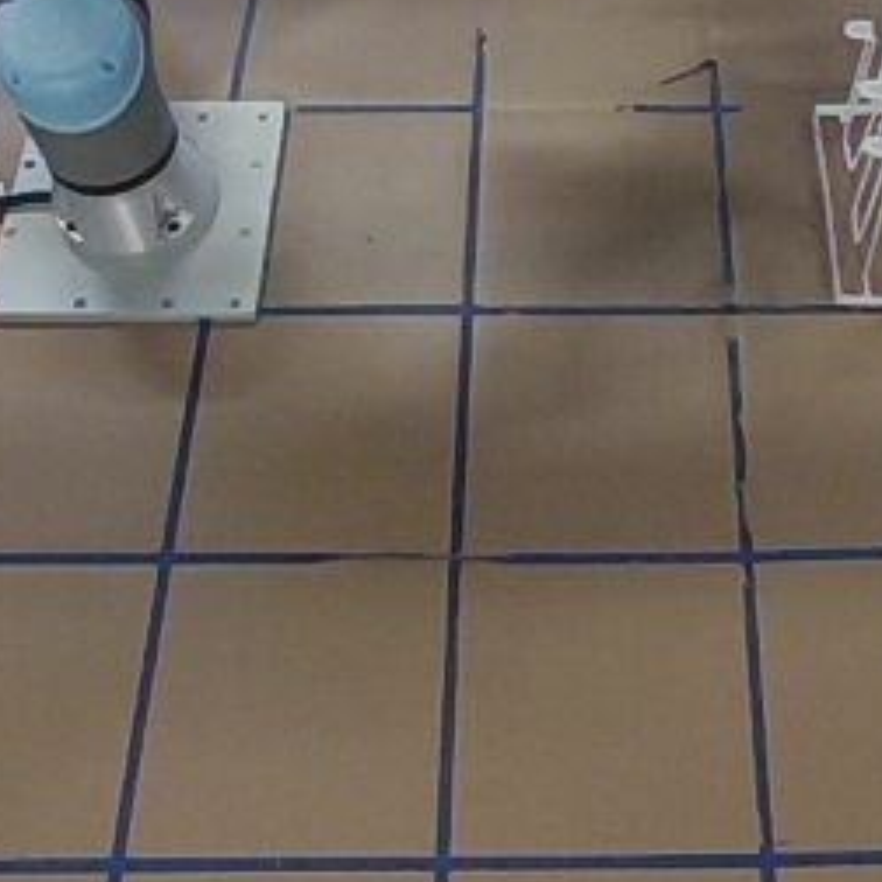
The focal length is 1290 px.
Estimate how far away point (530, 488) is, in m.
1.096
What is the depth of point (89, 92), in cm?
102.4
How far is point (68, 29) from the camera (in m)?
1.034
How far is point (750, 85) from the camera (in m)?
1.312
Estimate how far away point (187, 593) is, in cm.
105.3
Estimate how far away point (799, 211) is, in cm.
123.7
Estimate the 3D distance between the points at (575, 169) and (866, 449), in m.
0.396
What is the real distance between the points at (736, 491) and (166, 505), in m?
0.482
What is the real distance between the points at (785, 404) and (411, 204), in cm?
40.9
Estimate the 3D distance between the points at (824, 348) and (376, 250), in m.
0.427
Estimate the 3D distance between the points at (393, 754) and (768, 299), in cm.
51.6
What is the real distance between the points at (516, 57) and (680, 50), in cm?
17.1
